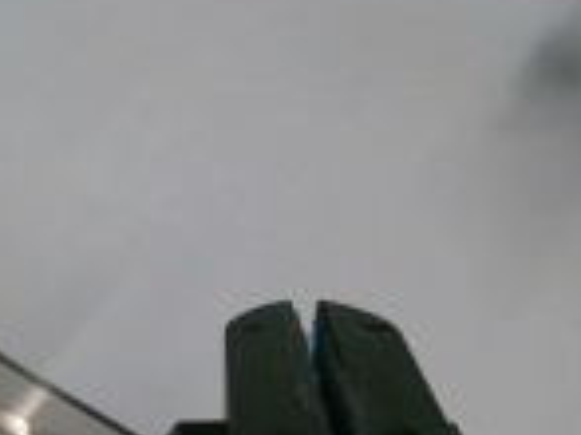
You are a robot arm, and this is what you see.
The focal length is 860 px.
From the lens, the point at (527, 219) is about 0.270 metres away.
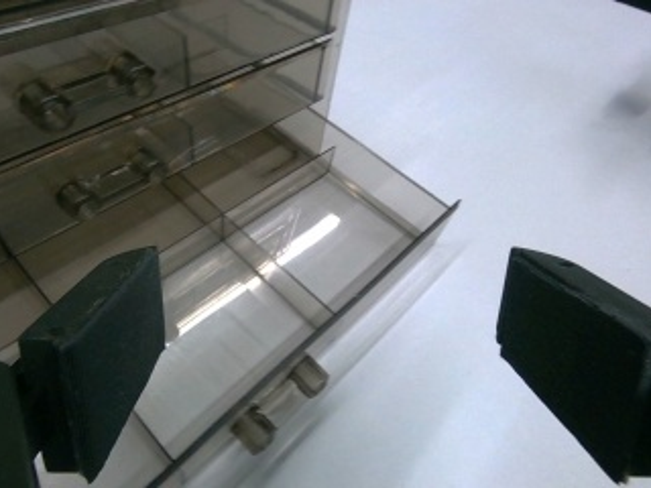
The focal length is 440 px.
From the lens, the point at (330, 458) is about 0.147 metres away.
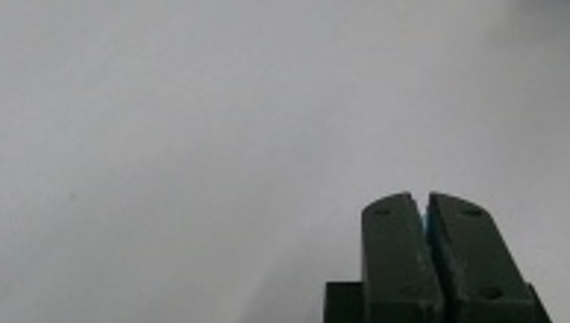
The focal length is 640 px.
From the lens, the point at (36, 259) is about 0.147 metres away.
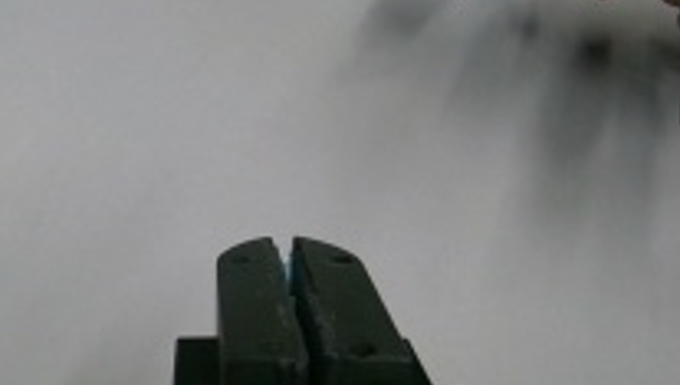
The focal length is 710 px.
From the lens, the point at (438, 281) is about 0.211 metres away.
